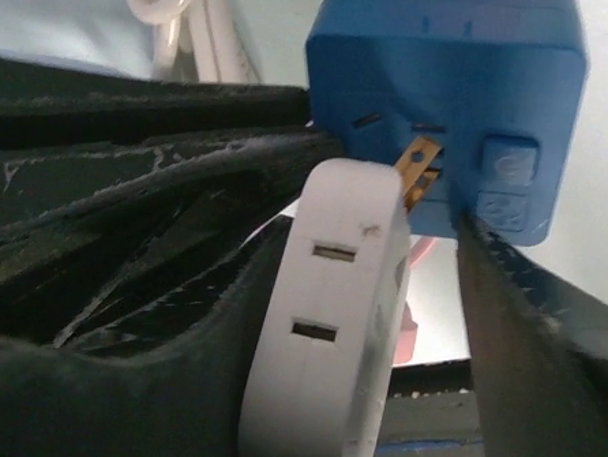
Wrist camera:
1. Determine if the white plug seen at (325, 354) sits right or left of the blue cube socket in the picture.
left
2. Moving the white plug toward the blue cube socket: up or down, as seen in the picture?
up
